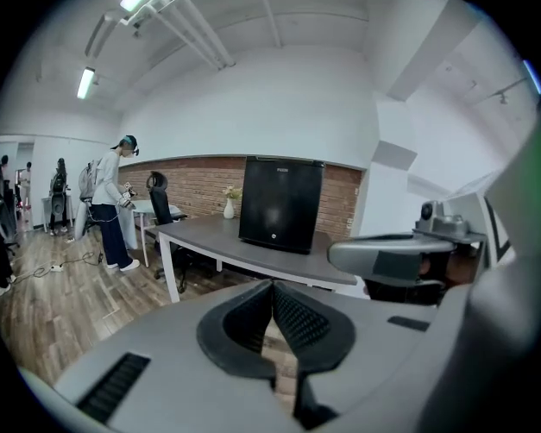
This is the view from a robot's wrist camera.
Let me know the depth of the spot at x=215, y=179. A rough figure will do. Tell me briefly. It's 1.5 m away.
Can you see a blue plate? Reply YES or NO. NO
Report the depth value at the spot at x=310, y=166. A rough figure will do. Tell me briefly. Depth: 0.6 m.
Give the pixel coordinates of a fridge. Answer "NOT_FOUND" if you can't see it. x=280, y=204
